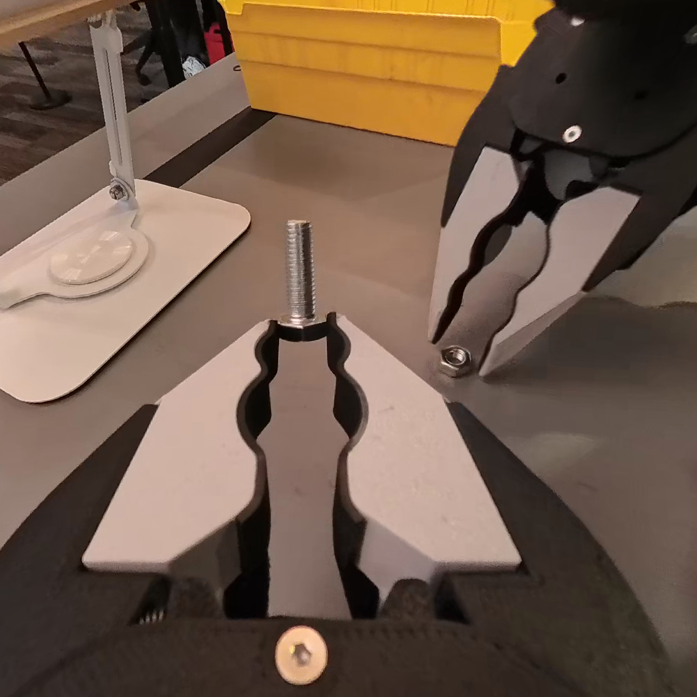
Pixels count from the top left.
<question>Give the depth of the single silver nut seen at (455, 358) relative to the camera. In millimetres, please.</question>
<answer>It's 250 mm away.</answer>
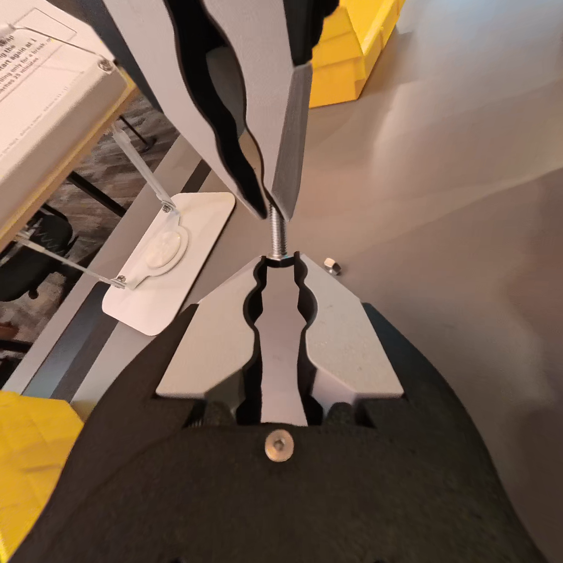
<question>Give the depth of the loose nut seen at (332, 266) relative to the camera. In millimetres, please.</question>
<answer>It's 217 mm away.</answer>
